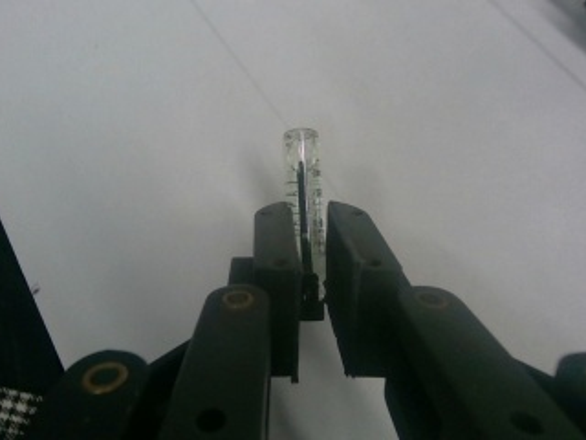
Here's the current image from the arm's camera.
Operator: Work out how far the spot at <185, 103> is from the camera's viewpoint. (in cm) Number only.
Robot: 15.2
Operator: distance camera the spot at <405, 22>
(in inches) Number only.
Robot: 6.1
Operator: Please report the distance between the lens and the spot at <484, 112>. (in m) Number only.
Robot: 0.144
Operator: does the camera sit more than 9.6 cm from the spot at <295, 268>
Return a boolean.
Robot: false
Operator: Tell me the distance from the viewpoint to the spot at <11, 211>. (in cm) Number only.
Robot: 14.3
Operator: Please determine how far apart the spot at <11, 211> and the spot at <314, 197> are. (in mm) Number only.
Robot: 120
